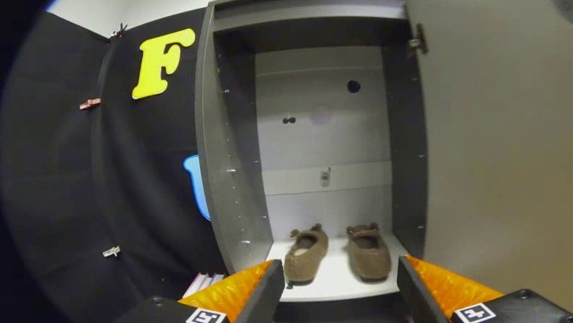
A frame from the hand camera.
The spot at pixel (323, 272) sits 45.4 centimeters from the camera.
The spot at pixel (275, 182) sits 65.4 centimeters from the camera.
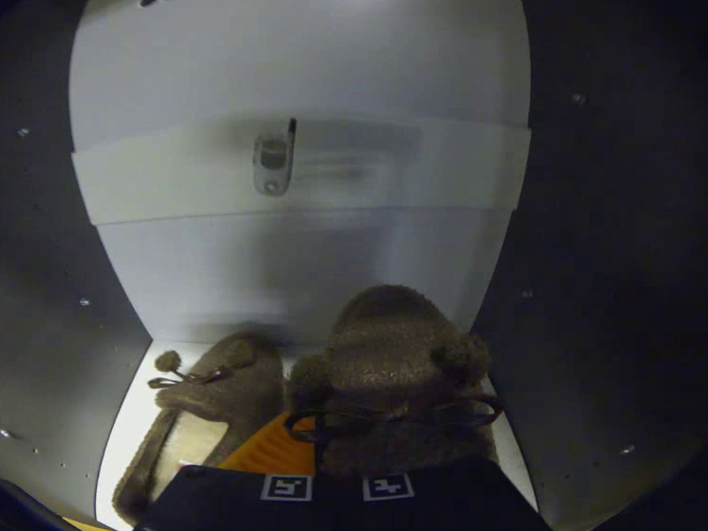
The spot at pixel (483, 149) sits 18.4 centimeters from the camera.
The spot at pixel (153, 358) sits 26.3 centimeters from the camera.
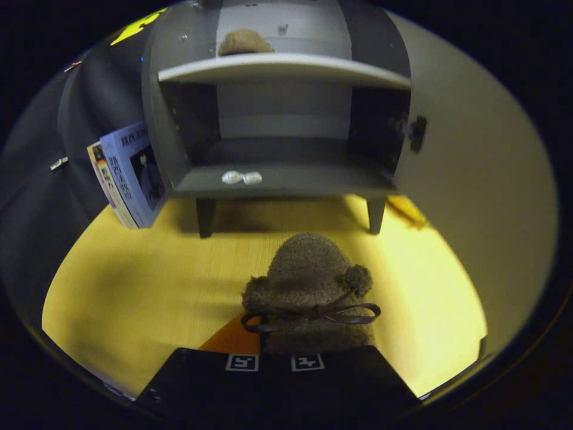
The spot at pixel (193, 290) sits 25.2 centimeters from the camera.
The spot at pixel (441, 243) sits 34.6 centimeters from the camera.
